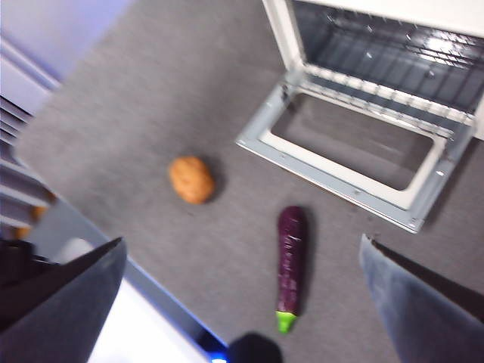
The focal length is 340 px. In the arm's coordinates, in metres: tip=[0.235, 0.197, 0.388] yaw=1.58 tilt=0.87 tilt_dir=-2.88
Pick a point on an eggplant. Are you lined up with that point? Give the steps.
Eggplant: at (293, 222)
Spot straight below the gripper: (325, 326)
Gap right in the image ≈ -0.029 m
Gap up in the image ≈ 0.130 m
Image right, in the arm's axes = (cos(yaw), sin(yaw)) = (cos(1.58), sin(1.58)) = (-0.009, 1.000)
Image up, in the arm's axes = (-sin(yaw), cos(yaw)) = (-1.000, -0.009)
Move = gap right · image right + gap up · image up = -0.029 · (-0.009, 1.000) + 0.130 · (-1.000, -0.009) = (-0.130, -0.030) m
New position = tip + move = (0.235, 0.197) + (-0.130, -0.030) = (0.105, 0.167) m
Distance to move = √((-0.130)² + (-0.030)²) = 0.133 m
Lined up (within 0.02 m)? 0.133 ≥ 0.02, so no
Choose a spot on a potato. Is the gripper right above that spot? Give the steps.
Potato: at (190, 177)
Spot straight below the gripper: (325, 326)
Gap right in the image ≈ -0.184 m
Gap up in the image ≈ 0.213 m
Image right, in the arm's axes = (cos(yaw), sin(yaw)) = (cos(1.58), sin(1.58)) = (-0.009, 1.000)
Image up, in the arm's axes = (-sin(yaw), cos(yaw)) = (-1.000, -0.009)
Move = gap right · image right + gap up · image up = -0.184 · (-0.009, 1.000) + 0.213 · (-1.000, -0.009) = (-0.211, -0.186) m
New position = tip + move = (0.235, 0.197) + (-0.211, -0.186) = (0.024, 0.011) m
Distance to move = √((-0.211)² + (-0.186)²) = 0.281 m
Lined up (within 0.02 m)? 0.281 ≥ 0.02, so no
